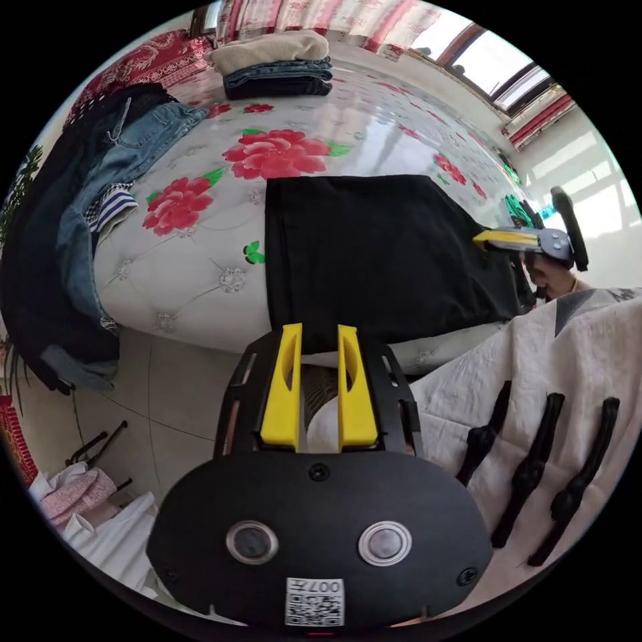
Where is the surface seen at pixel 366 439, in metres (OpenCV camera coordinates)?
(0.015, 0.040, 0.060)

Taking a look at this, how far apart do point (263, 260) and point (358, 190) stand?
0.180 metres

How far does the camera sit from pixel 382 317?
8.57 inches

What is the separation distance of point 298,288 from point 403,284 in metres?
0.135

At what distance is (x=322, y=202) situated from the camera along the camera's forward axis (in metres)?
0.222

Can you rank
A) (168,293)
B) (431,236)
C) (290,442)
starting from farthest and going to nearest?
(431,236) > (168,293) > (290,442)

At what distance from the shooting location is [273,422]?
0.065 m

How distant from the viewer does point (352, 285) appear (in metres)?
0.214

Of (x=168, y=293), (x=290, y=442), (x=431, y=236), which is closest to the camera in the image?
(x=290, y=442)

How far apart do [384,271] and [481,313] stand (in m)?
0.188

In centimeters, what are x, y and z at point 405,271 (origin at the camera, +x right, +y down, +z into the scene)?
(11.0, -7.5, 23.3)

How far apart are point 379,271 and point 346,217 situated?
8.6cm

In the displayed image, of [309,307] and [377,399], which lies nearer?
[377,399]

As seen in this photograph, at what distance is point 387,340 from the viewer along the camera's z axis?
0.219 m

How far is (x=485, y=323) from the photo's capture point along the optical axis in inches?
9.89

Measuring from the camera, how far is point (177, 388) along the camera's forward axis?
31.07 inches

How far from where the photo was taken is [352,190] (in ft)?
0.767

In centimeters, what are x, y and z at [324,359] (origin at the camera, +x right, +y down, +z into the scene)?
(0.0, 3.8, 22.3)

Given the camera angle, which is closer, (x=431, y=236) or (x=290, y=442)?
(x=290, y=442)

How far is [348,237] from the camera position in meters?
0.222

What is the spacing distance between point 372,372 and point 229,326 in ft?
0.554

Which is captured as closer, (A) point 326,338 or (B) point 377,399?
(B) point 377,399

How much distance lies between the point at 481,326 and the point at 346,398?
0.327 m
